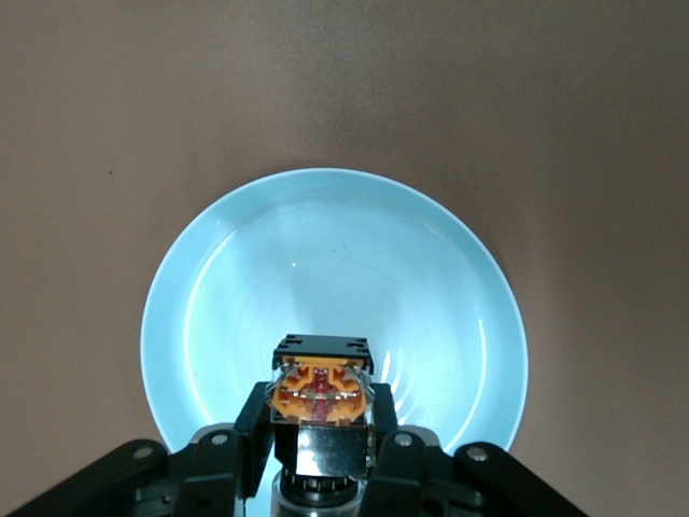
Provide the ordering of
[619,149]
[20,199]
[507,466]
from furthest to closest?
[20,199], [619,149], [507,466]

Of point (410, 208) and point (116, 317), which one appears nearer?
point (410, 208)

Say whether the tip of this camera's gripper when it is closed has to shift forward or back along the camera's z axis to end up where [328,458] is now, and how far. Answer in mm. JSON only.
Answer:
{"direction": "back", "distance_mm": 25}

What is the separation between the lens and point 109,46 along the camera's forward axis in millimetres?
215

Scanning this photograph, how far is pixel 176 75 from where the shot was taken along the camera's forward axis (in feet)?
0.695

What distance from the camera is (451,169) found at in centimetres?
20.0

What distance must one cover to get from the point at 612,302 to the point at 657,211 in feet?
0.150

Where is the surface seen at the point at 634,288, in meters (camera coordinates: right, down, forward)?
(0.135, 0.012, 0.195)

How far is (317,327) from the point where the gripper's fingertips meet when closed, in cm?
5.5

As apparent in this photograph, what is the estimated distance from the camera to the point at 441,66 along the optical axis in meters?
0.195

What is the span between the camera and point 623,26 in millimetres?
184

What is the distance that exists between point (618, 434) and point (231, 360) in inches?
7.72

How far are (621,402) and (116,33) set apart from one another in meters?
0.314

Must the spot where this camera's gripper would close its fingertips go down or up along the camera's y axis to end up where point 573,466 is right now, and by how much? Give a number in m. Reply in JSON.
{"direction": "down", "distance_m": 0.040}

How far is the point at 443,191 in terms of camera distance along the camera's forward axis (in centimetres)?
20.1

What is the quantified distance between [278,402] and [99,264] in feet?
0.489

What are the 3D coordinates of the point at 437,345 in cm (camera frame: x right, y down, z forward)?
(4.4, 4.0, 20.3)

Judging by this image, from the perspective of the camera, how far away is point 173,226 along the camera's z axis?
0.220 metres

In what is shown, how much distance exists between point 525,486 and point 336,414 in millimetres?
64

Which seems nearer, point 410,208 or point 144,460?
point 144,460

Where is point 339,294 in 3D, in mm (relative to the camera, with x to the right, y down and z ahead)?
(-4, 16, 207)

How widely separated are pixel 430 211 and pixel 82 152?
0.187 m

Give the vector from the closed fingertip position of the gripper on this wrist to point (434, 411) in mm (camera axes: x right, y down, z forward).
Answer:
(53, 12, 43)

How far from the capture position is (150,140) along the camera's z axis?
0.217 m

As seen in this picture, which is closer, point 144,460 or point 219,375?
point 144,460

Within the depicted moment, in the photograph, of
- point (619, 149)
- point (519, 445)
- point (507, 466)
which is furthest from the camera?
point (519, 445)

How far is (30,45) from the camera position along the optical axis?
0.721ft
